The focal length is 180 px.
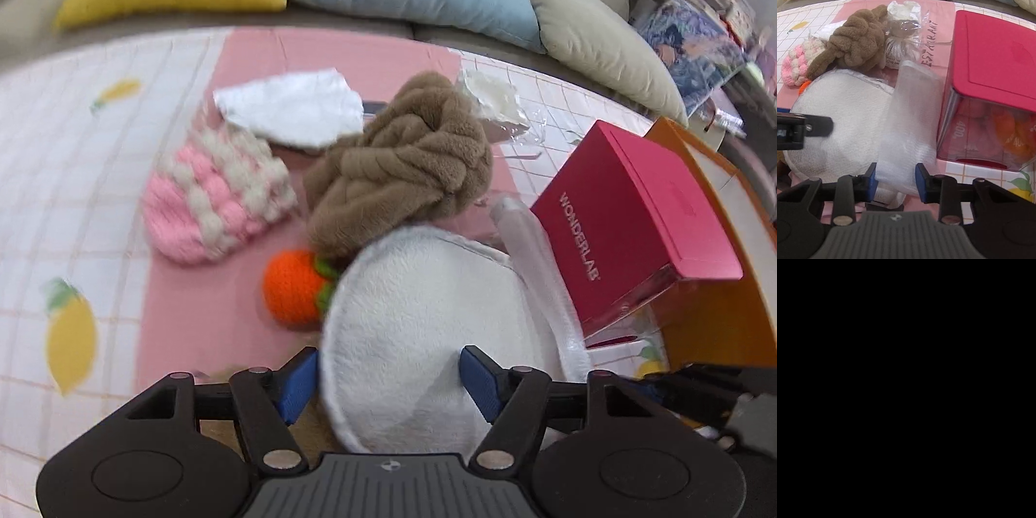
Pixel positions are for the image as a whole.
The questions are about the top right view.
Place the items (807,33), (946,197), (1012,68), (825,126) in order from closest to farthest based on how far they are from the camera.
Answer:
1. (946,197)
2. (1012,68)
3. (825,126)
4. (807,33)

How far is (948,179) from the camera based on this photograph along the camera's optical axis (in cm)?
9.4

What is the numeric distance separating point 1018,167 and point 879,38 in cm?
22.0

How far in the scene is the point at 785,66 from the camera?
0.841ft

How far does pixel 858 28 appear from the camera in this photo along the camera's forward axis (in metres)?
0.165

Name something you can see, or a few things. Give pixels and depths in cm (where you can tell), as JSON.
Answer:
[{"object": "pink box", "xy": [1009, 61], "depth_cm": 11.8}, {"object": "clear plastic bag", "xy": [913, 115]}]

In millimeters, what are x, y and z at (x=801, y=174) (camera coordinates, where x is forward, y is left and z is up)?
(158, 104, -45)

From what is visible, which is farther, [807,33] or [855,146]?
[807,33]

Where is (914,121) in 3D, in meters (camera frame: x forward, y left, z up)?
(0.175, -0.007, 0.007)

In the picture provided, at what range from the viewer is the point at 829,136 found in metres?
0.163

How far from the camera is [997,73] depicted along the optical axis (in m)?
0.112

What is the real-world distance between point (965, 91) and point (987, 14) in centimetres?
38.7

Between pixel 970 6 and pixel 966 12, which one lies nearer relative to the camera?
pixel 966 12

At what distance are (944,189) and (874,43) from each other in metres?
0.160

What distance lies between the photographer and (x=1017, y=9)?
39.7cm

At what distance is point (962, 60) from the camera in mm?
118

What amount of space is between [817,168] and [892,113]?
9.0 cm

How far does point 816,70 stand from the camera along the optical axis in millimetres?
189
